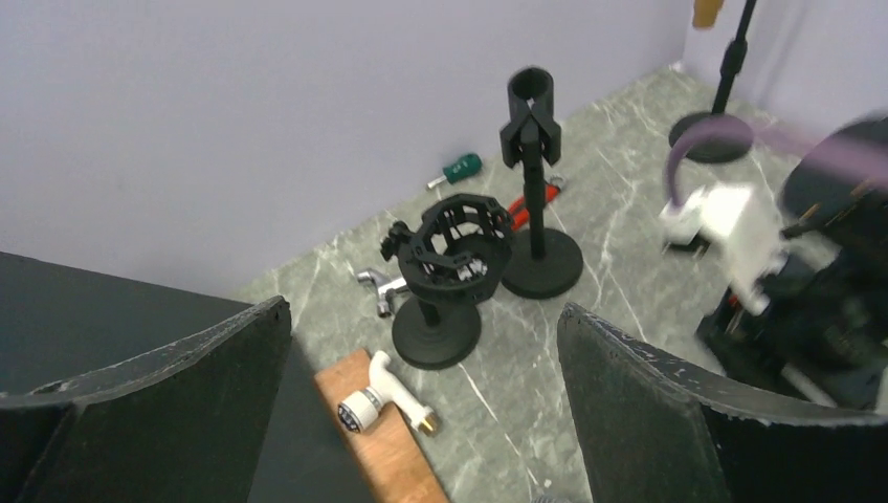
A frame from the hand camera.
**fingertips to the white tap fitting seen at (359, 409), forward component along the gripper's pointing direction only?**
Roughly 87 millimetres

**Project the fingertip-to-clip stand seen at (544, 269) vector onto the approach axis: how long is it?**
Roughly 262 millimetres

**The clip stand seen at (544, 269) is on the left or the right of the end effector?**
Right

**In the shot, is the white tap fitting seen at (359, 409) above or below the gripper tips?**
Below

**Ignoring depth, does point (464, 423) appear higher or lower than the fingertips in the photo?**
Lower

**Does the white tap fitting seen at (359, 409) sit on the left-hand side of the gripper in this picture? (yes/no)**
Yes

